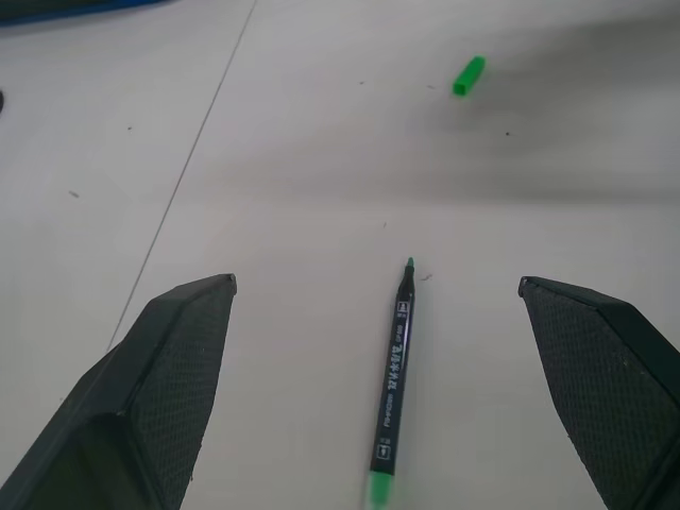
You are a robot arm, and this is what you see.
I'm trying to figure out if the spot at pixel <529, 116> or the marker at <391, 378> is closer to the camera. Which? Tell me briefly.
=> The nearer one is the marker at <391, 378>.
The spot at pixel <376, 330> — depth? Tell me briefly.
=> Approximately 21 cm.
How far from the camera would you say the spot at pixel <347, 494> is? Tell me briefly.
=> 18 cm from the camera.
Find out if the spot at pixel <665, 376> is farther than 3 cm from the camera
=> Yes.
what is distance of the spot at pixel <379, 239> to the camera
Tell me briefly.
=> 24 cm from the camera.
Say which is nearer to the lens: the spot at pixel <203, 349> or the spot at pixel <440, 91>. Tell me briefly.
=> The closer one is the spot at pixel <203, 349>.
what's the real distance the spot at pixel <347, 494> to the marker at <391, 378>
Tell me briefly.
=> Best guess: 5 cm.
